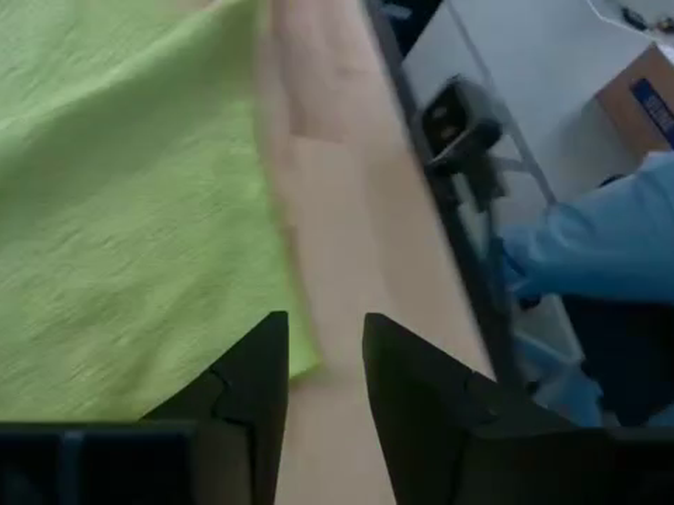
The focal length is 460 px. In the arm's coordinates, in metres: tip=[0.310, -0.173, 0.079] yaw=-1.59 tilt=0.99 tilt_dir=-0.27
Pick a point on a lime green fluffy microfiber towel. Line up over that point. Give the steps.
Lime green fluffy microfiber towel: at (62, 251)
Where the gripper would land: (237, 426)
Error right in the picture ≈ -0.082 m
Error up in the picture ≈ 0.065 m
Picture right, in the arm's axes = (cos(yaw), sin(yaw)) = (cos(-1.59), sin(-1.59)) = (-0.019, -1.000)
Picture up, in the arm's axes = (-sin(yaw), cos(yaw)) = (1.000, -0.019)
Move = error right × picture right + error up × picture up = -0.082 × (-0.019, -1.000) + 0.065 × (1.000, -0.019) = (0.067, 0.081) m
Goal = tip + move = (0.310, -0.173) + (0.067, 0.081) = (0.377, -0.092) m
Length of the move = √(0.067² + 0.081²) = 0.105 m
Lined up before the move (within 0.02 m)? 0.105 ≥ 0.02, so no
